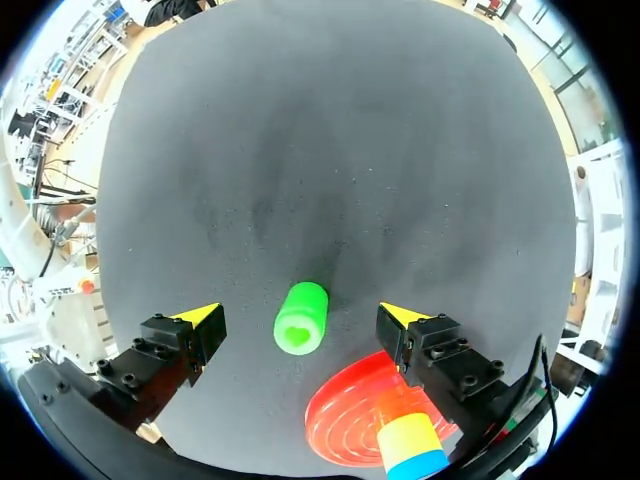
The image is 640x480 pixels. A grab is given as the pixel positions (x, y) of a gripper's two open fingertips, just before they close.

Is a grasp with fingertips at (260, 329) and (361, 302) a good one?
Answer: Yes

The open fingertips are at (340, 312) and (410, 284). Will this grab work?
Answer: No

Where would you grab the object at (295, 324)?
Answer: [[269, 296], [344, 320]]

